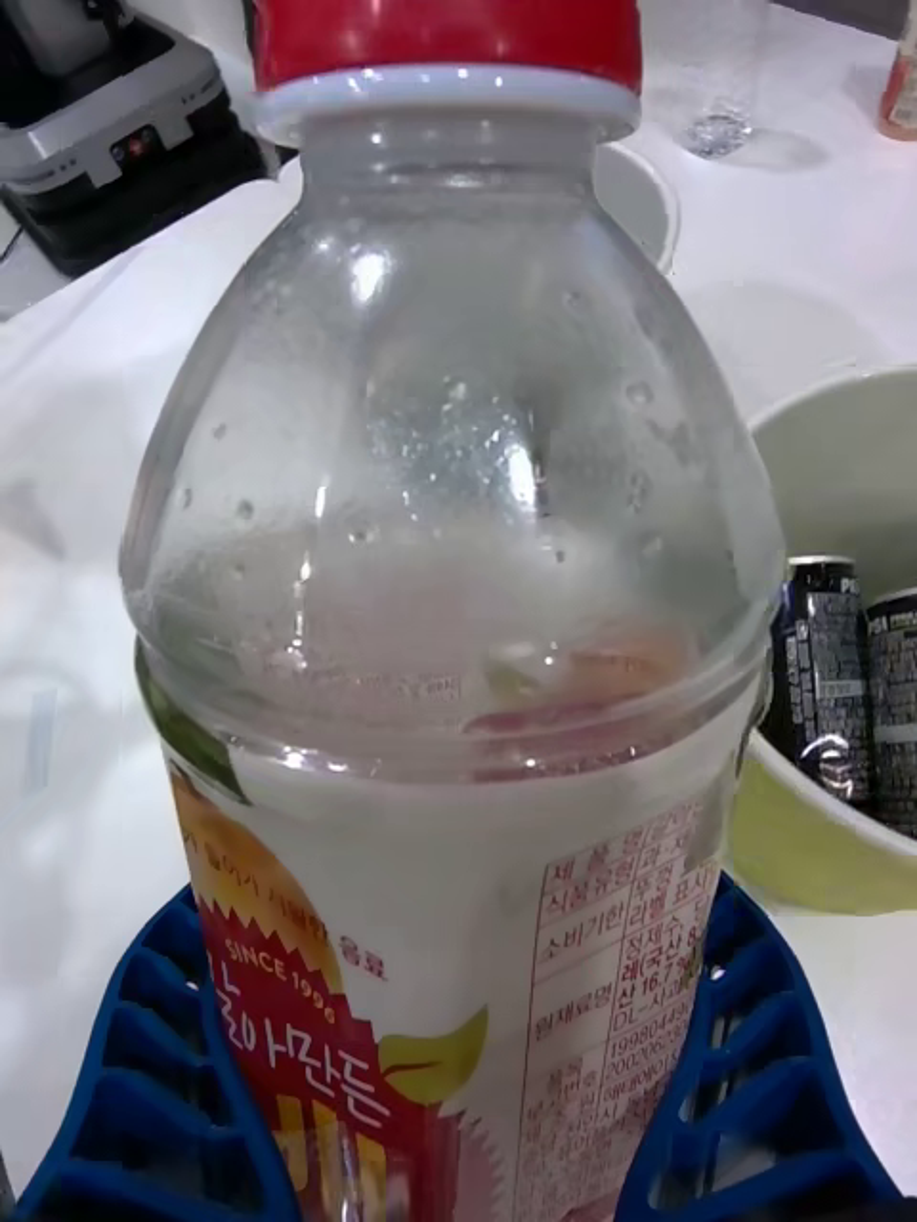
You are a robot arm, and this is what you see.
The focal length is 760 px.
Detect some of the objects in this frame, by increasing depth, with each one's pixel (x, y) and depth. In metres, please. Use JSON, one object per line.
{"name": "black can", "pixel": [818, 716], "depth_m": 0.299}
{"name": "white bowl", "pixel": [841, 457], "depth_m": 0.324}
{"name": "clear plastic cup", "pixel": [703, 56], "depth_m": 0.704}
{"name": "black gray machine", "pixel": [117, 126], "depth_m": 2.046}

